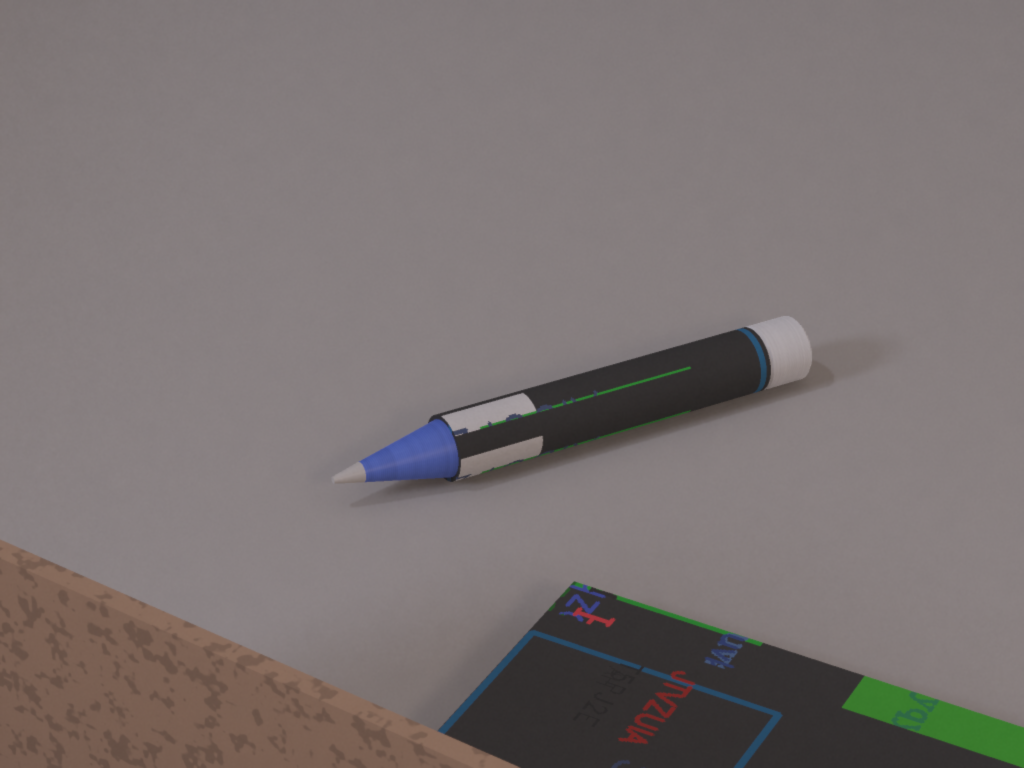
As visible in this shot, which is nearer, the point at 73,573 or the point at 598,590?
the point at 73,573

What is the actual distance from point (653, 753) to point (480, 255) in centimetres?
25.5

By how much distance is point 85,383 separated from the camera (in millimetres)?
817

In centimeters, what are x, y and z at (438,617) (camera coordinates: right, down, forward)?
(-1.8, 5.7, 72.8)

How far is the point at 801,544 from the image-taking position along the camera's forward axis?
0.760 metres

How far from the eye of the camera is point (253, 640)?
0.718m

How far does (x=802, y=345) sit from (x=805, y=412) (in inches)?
0.73

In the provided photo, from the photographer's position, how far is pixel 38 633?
0.535 meters

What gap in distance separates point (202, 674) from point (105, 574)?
0.231 m

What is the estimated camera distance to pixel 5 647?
54.3cm

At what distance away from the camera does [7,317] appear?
0.847m

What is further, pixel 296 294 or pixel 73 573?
pixel 296 294

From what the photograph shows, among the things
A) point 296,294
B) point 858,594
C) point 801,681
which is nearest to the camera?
point 801,681

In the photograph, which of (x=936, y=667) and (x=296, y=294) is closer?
(x=936, y=667)

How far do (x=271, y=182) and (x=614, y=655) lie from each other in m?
0.276

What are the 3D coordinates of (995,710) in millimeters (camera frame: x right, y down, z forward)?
(114, 77, 703)

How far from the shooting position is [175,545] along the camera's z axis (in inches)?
29.59

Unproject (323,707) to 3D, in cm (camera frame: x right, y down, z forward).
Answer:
(-3.1, 5.4, 50.0)

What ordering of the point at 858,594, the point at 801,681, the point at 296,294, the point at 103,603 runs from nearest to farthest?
1. the point at 103,603
2. the point at 801,681
3. the point at 858,594
4. the point at 296,294

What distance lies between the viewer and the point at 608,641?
70.0 centimetres

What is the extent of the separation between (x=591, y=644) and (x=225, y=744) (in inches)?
7.59

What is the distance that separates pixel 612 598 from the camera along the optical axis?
715 millimetres

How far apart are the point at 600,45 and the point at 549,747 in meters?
0.400
